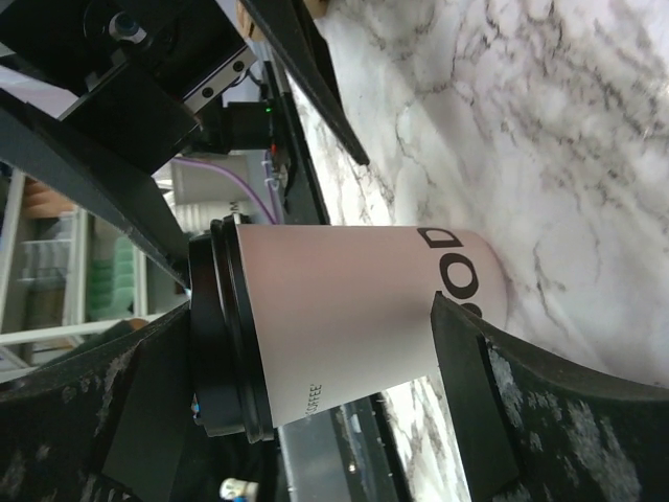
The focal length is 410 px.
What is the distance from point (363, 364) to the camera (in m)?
0.145

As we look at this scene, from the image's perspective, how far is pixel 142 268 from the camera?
87.53 inches

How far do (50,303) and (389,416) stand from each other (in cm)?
236.0

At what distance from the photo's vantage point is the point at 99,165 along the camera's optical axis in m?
0.167

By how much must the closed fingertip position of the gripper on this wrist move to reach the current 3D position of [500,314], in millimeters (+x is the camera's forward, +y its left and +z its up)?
(22, -74, -6)

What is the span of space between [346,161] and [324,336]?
0.223 meters

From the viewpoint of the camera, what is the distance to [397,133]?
249 mm

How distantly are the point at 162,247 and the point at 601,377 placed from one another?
5.97 inches

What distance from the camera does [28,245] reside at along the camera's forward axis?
221.6 cm

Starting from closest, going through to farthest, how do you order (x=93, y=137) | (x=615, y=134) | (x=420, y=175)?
(x=615, y=134), (x=93, y=137), (x=420, y=175)

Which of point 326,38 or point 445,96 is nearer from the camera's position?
point 445,96

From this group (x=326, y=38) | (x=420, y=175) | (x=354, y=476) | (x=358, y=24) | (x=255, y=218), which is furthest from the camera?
(x=255, y=218)

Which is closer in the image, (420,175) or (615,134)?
(615,134)

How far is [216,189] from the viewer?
898 millimetres

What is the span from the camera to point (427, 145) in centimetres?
22.0

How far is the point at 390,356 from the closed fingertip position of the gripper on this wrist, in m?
0.031

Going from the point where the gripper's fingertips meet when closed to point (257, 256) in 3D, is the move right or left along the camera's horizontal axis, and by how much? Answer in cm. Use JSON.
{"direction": "left", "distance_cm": 2.1}

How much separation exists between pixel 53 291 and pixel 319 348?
2.506 m

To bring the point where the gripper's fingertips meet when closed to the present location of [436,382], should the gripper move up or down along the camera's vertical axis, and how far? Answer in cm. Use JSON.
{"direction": "down", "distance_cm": 5.5}

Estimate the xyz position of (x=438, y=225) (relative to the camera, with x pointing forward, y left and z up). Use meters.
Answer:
(0.218, -0.054, 0.015)

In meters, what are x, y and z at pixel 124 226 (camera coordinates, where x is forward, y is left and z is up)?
(0.160, 0.084, 0.011)

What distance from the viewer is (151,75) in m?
0.178

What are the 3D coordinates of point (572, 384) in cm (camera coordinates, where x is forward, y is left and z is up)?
(7.1, -4.1, -2.3)

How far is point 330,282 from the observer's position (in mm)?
142

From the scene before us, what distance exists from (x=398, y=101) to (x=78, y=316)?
2.259m

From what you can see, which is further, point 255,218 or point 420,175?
point 255,218

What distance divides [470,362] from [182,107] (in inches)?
6.66
